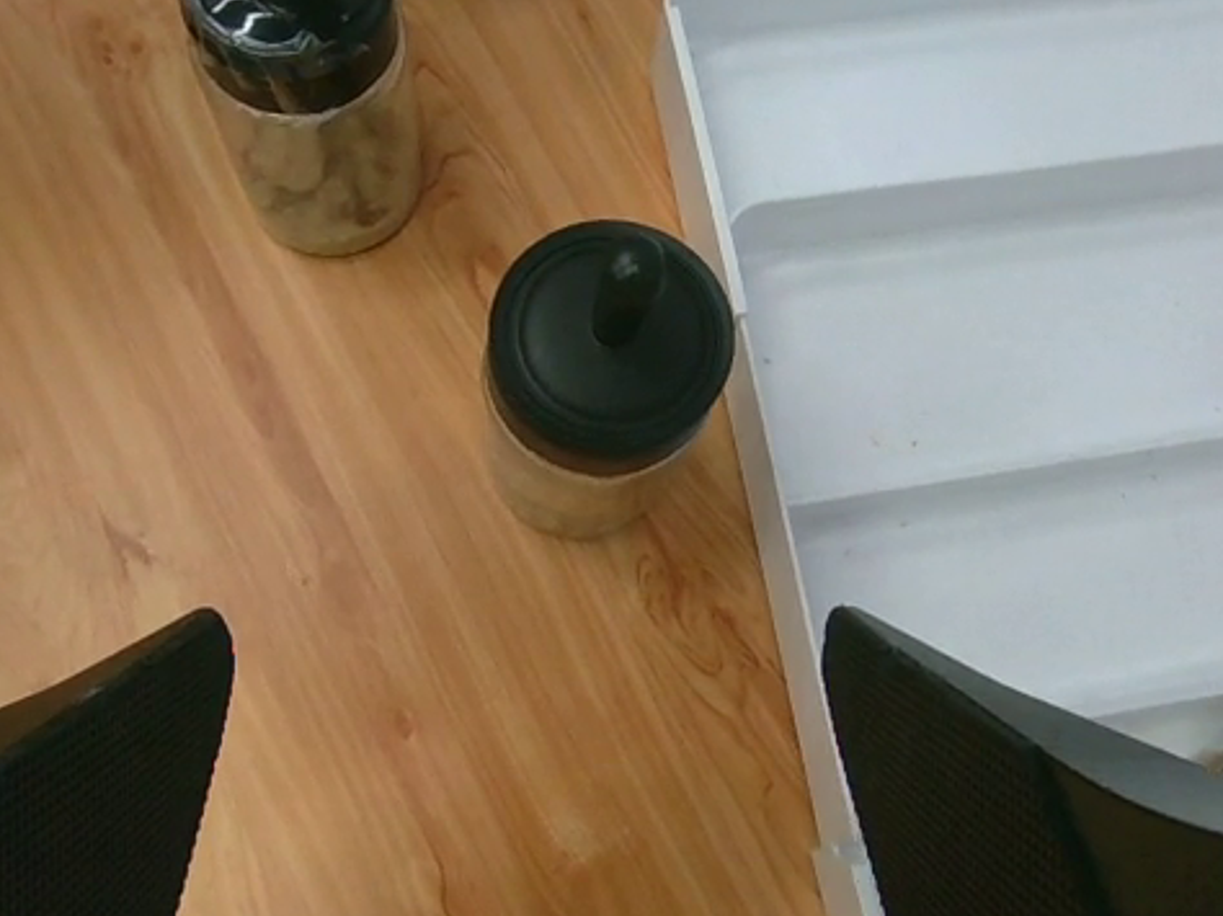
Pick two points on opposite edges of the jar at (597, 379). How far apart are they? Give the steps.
Real size ~ 5.8 cm
Edge pixels: (491, 326), (698, 430)
Size in pixels = sqrt((698 - 491)**2 + (430 - 326)**2) = 232 px
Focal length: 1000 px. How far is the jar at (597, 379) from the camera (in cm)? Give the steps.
Depth = focal length * real size / size in pixels = 1000 * 5.8 / 232 = 25.0 cm
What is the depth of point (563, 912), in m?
0.320
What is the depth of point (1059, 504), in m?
0.351
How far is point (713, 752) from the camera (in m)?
0.333
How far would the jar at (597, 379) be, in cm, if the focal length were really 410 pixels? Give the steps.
Depth = focal length * real size / size in pixels = 410 * 5.8 / 232 = 10.2 cm
